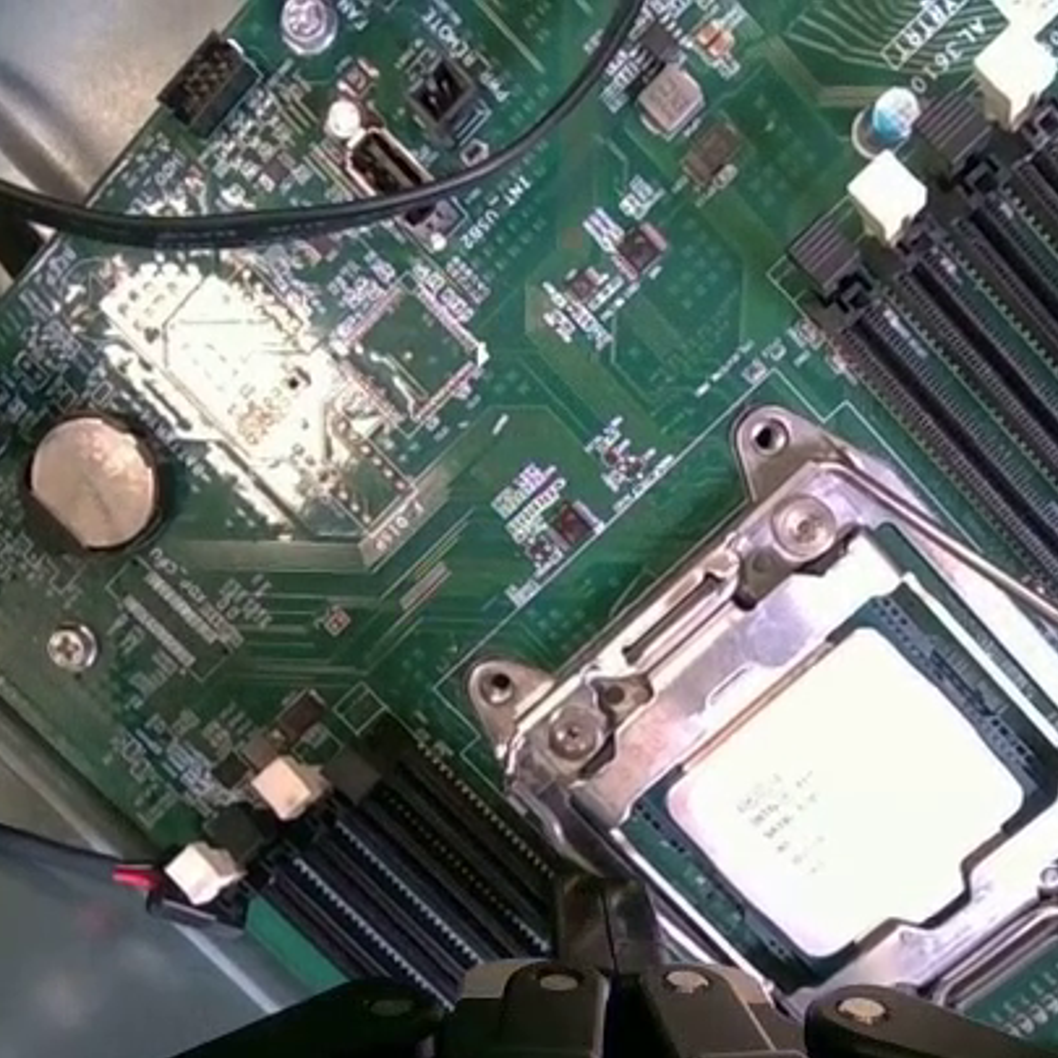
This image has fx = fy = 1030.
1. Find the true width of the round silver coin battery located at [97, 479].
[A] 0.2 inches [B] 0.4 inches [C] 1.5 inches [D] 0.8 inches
D
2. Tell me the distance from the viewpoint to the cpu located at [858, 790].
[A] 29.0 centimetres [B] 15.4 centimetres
B
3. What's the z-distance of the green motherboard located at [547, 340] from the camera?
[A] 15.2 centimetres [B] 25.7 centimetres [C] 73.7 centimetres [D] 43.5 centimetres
A
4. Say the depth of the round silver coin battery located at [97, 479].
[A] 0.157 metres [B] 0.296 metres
A
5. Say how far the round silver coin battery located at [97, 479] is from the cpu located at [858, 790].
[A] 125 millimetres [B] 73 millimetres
A
